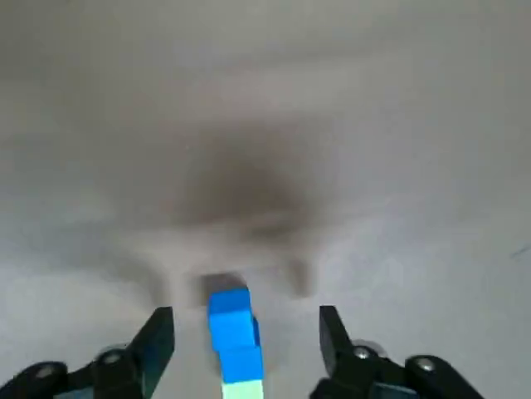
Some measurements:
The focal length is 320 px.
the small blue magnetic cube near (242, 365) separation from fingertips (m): 0.02
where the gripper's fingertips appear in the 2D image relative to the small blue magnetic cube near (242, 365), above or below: above
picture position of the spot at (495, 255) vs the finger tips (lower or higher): higher
